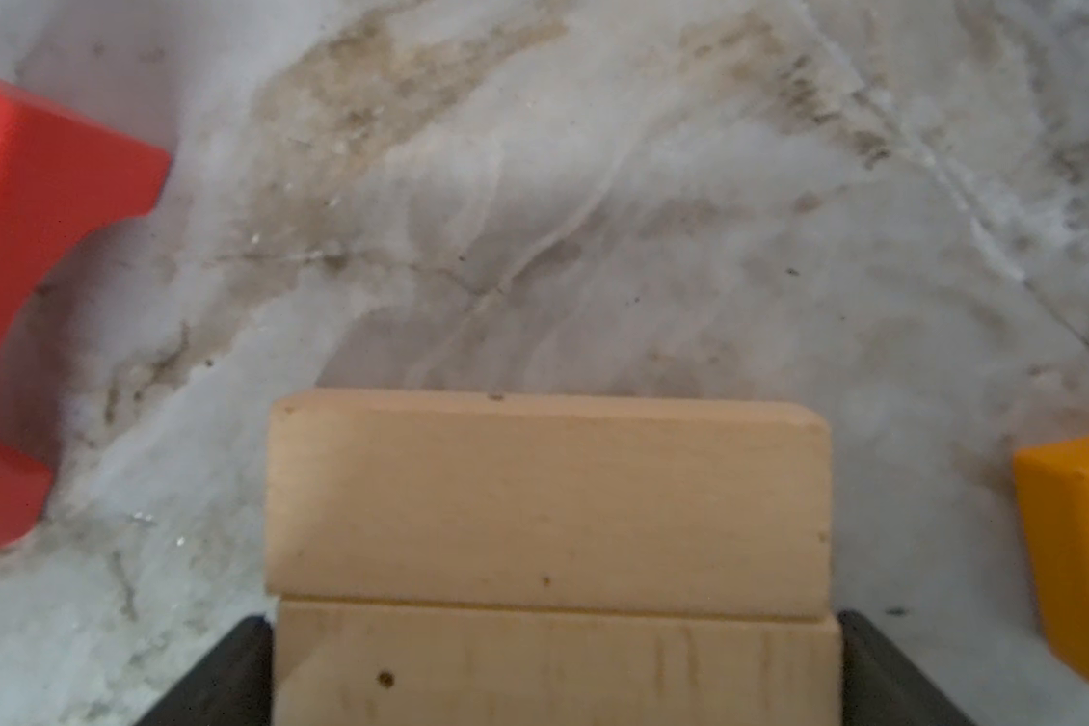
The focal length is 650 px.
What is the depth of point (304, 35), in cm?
10.2
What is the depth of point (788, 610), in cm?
8.4
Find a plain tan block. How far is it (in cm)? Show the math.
Location: (434, 704)
Edges: (275, 704), (839, 723)
Apparent span = √((839 − 275)² + (723 − 704)²) = 564 px
Actual span ≈ 7.4 cm
Depth = focal length × actual span ÷ apparent span = 650 × 7.4 ÷ 564 = 8.5 cm
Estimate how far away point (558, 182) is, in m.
0.100
